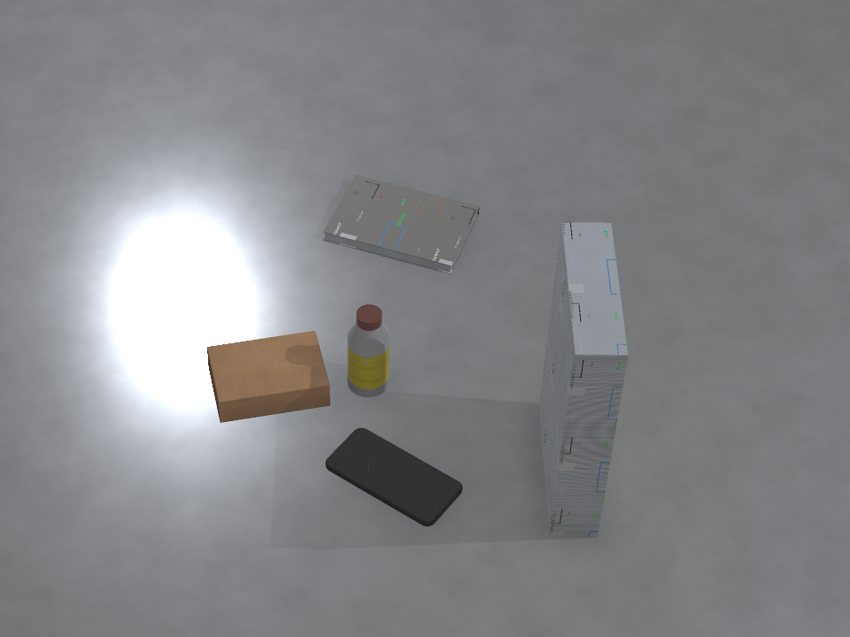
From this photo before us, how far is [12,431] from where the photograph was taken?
7.005ft

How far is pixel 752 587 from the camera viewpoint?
2019mm

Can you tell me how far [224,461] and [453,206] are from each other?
500mm

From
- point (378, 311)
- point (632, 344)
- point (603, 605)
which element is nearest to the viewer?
point (603, 605)

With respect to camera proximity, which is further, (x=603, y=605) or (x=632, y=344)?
(x=632, y=344)

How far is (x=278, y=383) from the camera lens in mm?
2150

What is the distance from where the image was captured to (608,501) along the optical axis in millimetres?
2094

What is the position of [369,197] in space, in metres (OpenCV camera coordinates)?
(-0.072, -0.158, 2.409)

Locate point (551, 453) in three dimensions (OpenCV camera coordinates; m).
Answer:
(0.140, 0.150, 2.048)

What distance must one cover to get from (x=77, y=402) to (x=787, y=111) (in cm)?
107.8

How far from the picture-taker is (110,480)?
209.0 cm

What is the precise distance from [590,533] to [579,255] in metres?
0.329

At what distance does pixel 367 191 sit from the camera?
241.7 cm

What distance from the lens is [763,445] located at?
2.159 metres

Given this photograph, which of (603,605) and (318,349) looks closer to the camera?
(603,605)

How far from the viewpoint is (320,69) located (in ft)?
8.569

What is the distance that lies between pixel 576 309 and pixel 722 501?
0.359m
